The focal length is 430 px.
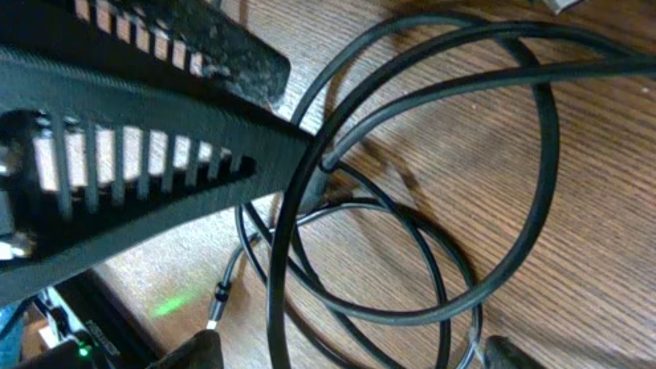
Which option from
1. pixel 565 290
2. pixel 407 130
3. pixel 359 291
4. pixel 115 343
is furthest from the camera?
pixel 115 343

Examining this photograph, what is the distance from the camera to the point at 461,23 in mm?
120

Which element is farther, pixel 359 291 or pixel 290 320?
pixel 290 320

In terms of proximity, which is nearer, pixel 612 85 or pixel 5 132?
pixel 5 132

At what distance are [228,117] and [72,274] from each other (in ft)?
0.159

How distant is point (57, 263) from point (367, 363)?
0.450 feet

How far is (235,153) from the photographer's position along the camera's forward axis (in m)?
0.096

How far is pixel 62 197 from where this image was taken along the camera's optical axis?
90 millimetres

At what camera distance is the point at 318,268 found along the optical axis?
193mm

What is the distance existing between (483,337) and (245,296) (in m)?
0.138

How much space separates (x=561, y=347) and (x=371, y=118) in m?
0.091

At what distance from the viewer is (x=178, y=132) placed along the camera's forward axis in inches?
3.34

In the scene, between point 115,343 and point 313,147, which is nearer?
point 313,147

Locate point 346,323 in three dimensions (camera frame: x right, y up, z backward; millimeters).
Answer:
(8, -59, -183)

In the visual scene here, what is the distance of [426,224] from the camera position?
0.148m

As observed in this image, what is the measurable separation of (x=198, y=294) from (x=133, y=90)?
22.6 cm

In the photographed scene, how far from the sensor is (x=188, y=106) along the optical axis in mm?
82

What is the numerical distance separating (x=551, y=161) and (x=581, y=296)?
52 mm

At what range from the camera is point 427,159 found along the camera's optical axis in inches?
5.58

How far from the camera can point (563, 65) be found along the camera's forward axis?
3.48 inches

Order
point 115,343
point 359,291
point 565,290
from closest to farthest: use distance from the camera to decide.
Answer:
point 565,290, point 359,291, point 115,343

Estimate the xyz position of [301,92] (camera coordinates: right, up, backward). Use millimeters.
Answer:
(-10, 36, -171)

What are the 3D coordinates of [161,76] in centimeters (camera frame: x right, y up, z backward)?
(-3.0, 2.0, -8.0)
